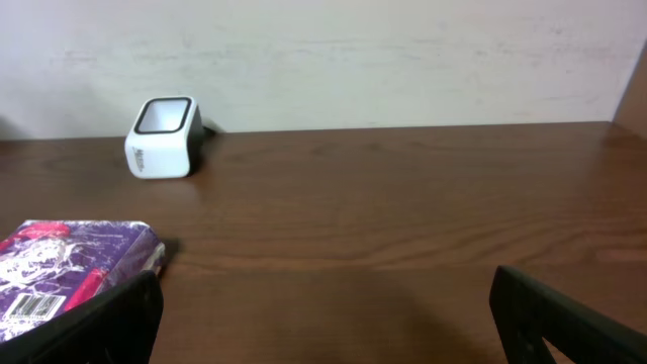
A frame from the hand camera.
Estimate the camera's range to the barcode. [centimetres]
22.4
Should the hand be moved left or right to match up with the barcode?
left
Should the gripper go up or down in the onboard camera view so it's aimed squarely at the barcode?
down
